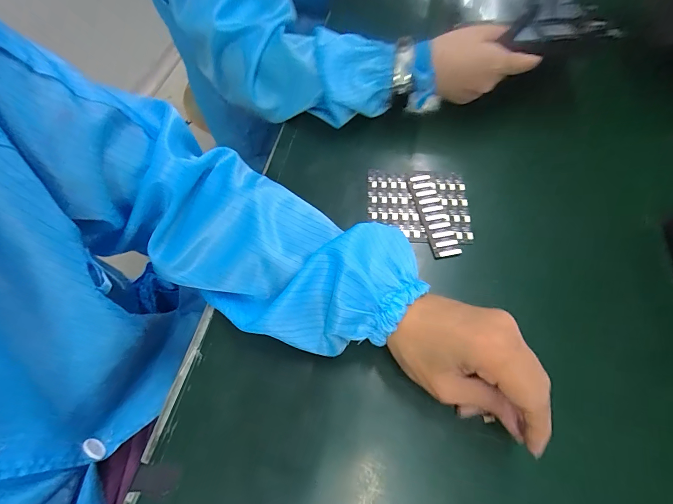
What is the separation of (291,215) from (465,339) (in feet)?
0.508

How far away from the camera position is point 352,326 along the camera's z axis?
0.235 m

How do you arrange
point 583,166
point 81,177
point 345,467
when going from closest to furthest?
point 81,177
point 345,467
point 583,166

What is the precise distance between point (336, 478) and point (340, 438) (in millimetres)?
25

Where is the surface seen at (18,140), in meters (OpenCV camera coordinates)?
(-0.171, -0.060, 0.185)

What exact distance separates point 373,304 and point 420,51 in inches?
10.86

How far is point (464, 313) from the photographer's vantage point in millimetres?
226

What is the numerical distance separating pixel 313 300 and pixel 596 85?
63.0 centimetres

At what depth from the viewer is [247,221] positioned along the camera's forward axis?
0.265m

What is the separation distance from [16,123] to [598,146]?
885mm

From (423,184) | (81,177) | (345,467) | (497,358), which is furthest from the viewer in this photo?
(423,184)

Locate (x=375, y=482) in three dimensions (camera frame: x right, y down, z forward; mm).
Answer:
(27, 159, 238)

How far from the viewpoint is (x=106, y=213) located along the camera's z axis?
9.41 inches

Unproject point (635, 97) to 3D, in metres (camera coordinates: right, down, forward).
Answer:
(0.511, -0.265, 0.589)

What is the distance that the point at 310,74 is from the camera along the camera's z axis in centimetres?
36.9

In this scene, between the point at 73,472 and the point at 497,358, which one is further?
the point at 73,472

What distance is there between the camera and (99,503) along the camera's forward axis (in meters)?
0.303

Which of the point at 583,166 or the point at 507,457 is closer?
the point at 507,457

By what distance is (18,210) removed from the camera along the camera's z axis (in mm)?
187

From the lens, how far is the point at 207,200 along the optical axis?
0.275 meters

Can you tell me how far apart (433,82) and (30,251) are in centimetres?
37.2

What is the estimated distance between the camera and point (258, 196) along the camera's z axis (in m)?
0.270

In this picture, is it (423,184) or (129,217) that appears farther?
(423,184)
